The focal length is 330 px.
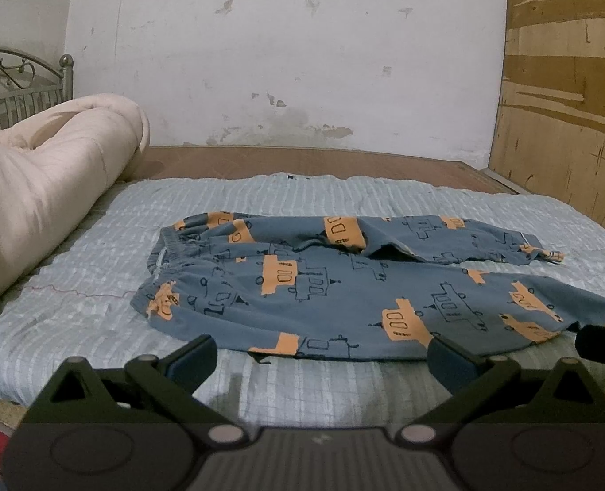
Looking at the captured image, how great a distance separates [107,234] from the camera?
0.48 meters

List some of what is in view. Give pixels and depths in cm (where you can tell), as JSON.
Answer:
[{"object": "rolled cream duvet", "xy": [40, 192]}, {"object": "light blue striped quilt", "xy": [98, 271], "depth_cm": 37.5}, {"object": "metal headboard", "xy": [14, 81]}, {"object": "wooden panel", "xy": [585, 108], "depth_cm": 75.3}]

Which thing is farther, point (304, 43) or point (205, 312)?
point (304, 43)

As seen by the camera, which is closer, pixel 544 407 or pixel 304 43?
pixel 544 407

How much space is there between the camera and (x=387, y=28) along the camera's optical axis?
1.25 m

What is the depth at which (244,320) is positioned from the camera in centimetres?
27.2

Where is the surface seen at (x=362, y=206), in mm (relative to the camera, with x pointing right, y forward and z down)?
(113, 615, -74)

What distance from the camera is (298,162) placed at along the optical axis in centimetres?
120.9

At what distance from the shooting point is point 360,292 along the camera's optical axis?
342mm

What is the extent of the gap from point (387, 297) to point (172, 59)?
1.56 metres

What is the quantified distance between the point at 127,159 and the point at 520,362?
91.2 centimetres

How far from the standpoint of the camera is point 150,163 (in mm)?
1168

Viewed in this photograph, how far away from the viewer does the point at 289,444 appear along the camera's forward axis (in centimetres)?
5.4

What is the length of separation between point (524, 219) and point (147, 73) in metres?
1.68

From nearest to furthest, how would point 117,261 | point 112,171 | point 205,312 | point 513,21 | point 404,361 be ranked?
1. point 404,361
2. point 205,312
3. point 117,261
4. point 112,171
5. point 513,21

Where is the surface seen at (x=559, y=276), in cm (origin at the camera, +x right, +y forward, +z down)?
(38.6, 38.3, 4.3)

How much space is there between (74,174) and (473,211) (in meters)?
0.76

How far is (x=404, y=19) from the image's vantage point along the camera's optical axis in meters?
1.22
